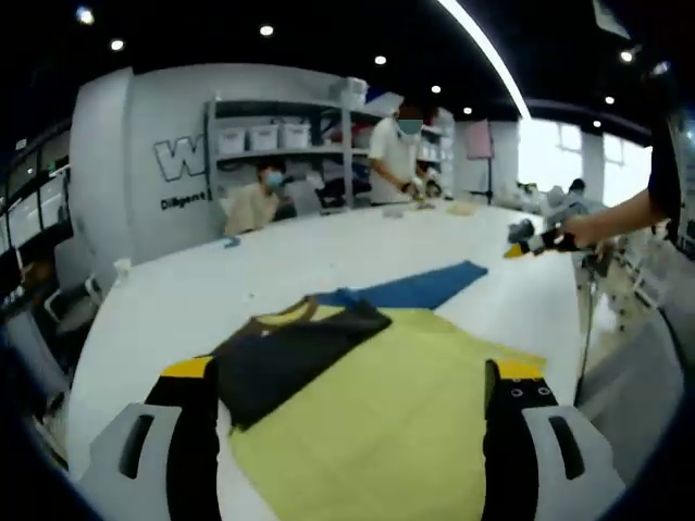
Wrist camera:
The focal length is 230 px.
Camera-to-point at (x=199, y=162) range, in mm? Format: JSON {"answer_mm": 807}
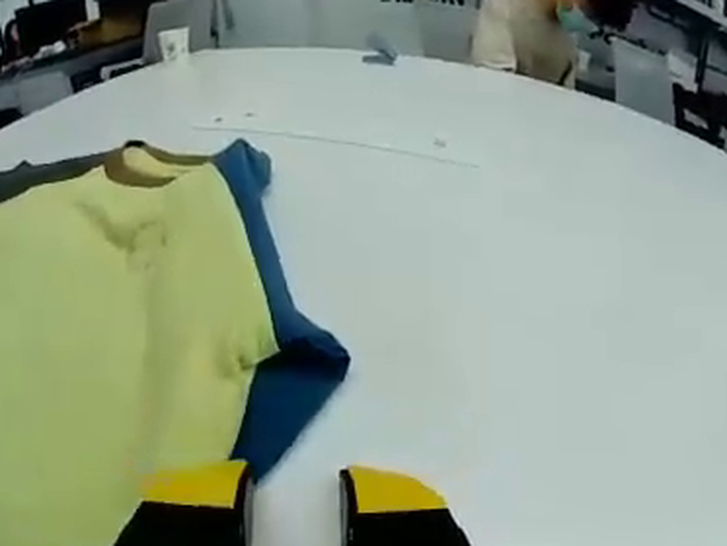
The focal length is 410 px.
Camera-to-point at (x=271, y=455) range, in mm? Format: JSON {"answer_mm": 127}
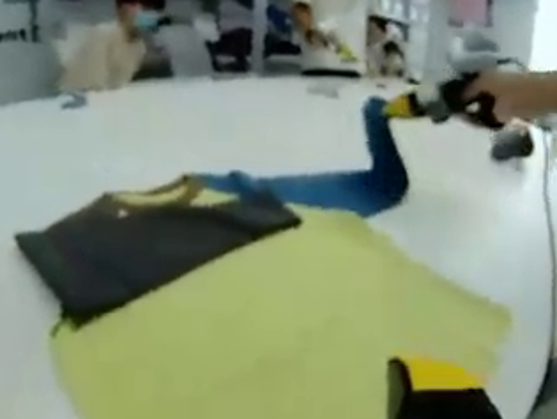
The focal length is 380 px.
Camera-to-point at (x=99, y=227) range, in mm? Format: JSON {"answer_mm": 390}
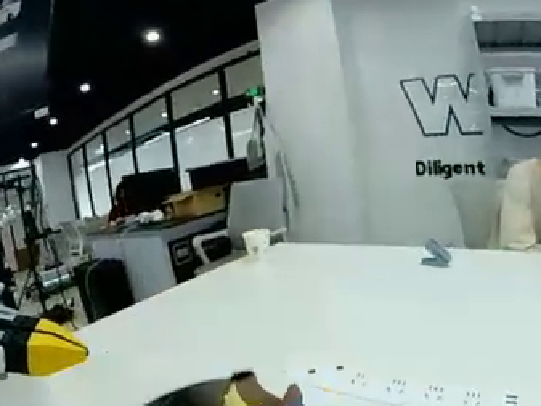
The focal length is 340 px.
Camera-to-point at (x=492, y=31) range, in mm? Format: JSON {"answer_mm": 1559}
